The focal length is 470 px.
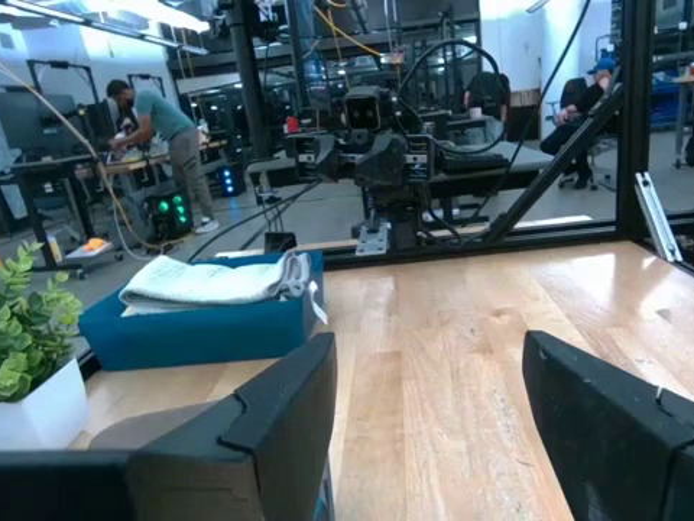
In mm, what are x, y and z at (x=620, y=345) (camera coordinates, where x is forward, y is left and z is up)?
(435, -268, -83)

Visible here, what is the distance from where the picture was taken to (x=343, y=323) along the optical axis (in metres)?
0.58

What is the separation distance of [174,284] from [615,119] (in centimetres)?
66.7

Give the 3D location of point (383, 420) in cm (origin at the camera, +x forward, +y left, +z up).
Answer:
(39.0, -3.2, -13.4)

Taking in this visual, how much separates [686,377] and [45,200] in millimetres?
4574

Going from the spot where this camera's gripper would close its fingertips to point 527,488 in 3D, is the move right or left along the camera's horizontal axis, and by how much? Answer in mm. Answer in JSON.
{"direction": "right", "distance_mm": 101}

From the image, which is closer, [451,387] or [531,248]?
[451,387]

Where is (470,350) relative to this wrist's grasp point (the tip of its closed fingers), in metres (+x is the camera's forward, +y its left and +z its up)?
(0.363, -0.109, -0.072)

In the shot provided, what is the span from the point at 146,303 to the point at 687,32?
5.77 m

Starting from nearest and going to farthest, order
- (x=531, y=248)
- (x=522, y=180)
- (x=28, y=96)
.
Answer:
(x=531, y=248), (x=522, y=180), (x=28, y=96)

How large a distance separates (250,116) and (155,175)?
3554 millimetres

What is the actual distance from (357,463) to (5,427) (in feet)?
0.91

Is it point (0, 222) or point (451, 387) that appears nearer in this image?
point (451, 387)

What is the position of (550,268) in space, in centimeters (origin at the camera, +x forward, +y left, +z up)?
(64.9, -29.2, -1.1)

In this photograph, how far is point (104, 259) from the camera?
4202mm

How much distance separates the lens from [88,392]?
0.51m

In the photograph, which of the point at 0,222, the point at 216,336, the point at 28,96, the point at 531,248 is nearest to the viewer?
the point at 216,336

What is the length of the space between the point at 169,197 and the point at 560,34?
167.21 inches

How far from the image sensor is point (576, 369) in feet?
0.26

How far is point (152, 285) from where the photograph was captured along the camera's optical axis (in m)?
0.54

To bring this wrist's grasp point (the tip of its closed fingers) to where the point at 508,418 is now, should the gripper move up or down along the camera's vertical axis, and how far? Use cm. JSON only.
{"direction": "down", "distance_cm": 10.6}

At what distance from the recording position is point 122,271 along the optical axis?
3.80 metres

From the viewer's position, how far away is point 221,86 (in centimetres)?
468.8

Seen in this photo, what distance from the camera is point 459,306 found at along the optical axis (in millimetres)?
579

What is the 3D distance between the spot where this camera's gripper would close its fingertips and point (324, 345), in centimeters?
2.6

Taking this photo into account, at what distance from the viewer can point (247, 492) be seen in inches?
2.23

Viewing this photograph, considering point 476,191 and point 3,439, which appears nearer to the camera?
point 3,439
